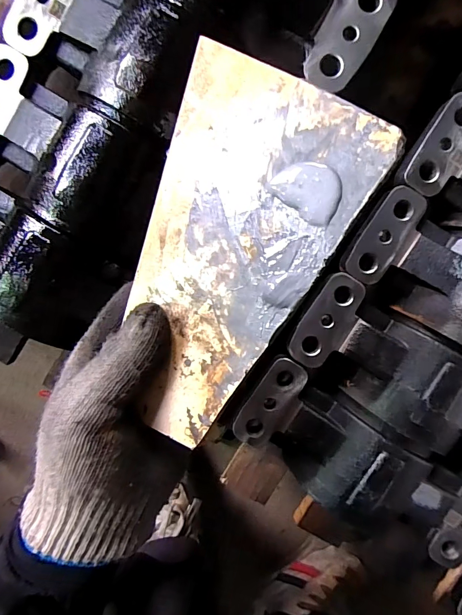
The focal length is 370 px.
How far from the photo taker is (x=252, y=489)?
0.42 m

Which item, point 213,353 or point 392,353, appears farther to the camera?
point 392,353

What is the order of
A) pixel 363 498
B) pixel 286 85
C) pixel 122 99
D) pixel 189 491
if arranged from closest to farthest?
1. pixel 286 85
2. pixel 122 99
3. pixel 363 498
4. pixel 189 491

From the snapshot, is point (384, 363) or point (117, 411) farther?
point (384, 363)

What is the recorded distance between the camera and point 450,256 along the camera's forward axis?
0.30 metres

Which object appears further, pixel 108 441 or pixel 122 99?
pixel 122 99

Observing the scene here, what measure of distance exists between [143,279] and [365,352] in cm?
19.9

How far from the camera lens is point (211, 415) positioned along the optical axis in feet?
0.62

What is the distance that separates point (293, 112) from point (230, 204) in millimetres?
50

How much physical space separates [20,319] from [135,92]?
0.17 metres

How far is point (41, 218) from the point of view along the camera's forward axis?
0.26 meters

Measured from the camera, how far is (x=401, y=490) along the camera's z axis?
0.30 m

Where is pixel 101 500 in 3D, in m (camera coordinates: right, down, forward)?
(-0.064, 0.095, 0.183)

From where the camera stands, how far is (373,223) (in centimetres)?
30.7

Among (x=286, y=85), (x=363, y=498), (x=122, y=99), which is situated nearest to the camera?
(x=286, y=85)

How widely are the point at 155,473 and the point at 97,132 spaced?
0.719 feet

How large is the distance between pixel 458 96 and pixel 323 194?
0.735ft

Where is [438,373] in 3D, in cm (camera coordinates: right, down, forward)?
(16.2, 5.2, 28.9)

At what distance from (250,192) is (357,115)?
0.183 ft

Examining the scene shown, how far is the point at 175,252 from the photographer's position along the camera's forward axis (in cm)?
19.3

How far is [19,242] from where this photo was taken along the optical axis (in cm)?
26.2

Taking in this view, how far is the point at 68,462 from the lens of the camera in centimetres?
17.2

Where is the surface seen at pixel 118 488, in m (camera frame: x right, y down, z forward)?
(-0.056, 0.090, 0.185)
